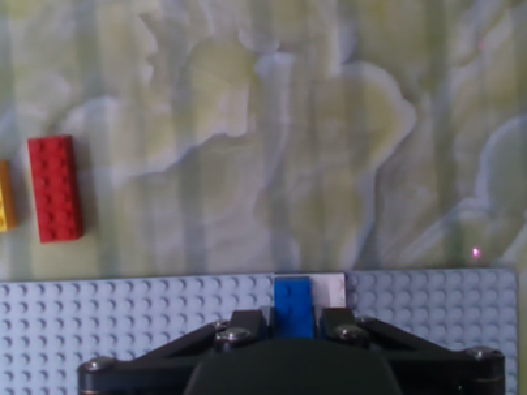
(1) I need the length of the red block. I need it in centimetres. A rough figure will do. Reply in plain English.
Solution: The maximum extent of the red block is roughly 5 cm.
